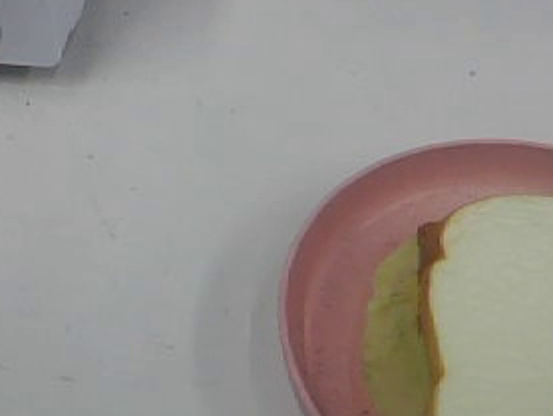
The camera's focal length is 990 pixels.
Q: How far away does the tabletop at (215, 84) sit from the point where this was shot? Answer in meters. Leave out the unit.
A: 0.546
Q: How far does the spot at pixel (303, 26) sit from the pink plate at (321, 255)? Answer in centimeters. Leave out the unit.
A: 18.9
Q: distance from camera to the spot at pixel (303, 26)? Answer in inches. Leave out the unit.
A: 22.9
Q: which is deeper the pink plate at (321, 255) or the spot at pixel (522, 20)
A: spot at pixel (522, 20)
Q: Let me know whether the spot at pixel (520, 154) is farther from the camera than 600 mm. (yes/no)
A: no
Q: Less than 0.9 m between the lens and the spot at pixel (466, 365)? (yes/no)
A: yes
